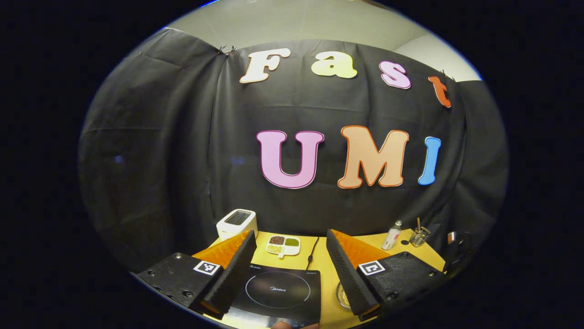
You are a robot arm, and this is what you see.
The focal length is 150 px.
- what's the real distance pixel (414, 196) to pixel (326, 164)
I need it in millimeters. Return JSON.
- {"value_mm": 556}
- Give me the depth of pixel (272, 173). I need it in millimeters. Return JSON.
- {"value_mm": 702}
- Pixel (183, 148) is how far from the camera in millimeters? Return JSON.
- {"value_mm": 596}
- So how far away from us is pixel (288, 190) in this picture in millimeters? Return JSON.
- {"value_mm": 701}
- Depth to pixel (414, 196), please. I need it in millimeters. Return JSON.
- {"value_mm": 580}
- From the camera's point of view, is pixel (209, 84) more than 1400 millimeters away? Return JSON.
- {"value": false}
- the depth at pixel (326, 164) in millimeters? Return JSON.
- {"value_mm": 642}
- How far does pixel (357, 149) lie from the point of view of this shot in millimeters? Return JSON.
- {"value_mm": 588}
